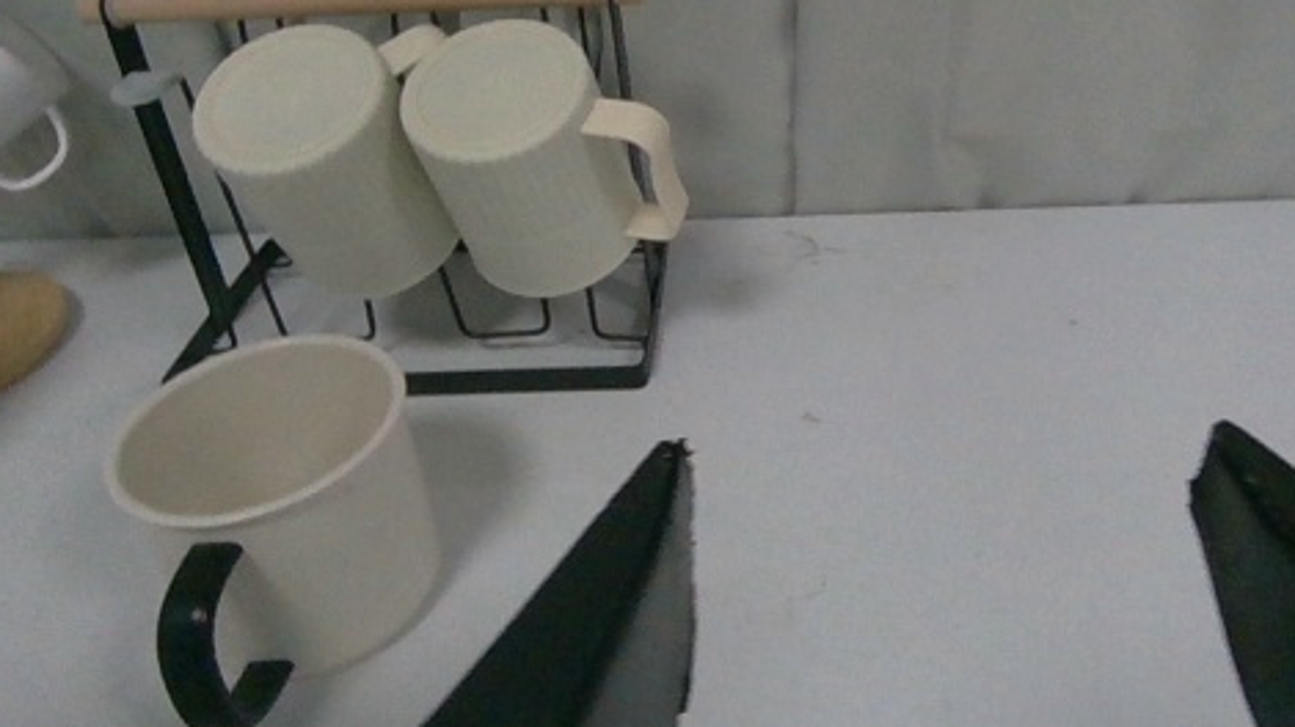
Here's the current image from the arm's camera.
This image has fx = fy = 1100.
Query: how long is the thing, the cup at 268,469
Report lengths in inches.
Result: roughly 4.6 inches
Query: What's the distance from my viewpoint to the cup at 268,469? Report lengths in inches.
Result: roughly 16.3 inches
